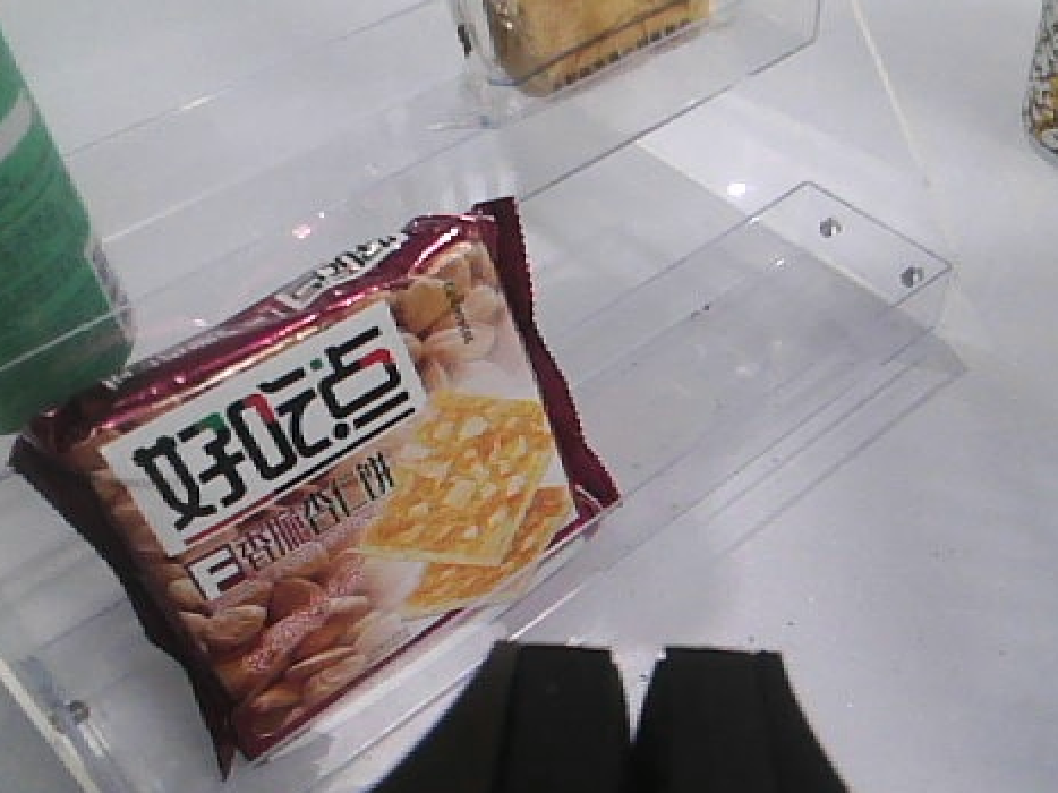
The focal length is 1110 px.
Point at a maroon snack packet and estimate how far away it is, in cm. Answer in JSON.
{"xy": [352, 467], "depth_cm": 30.7}
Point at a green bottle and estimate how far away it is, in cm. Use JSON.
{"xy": [10, 275], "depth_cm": 27.1}
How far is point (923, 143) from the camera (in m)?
0.548
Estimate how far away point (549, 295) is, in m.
0.485
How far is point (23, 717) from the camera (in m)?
0.360
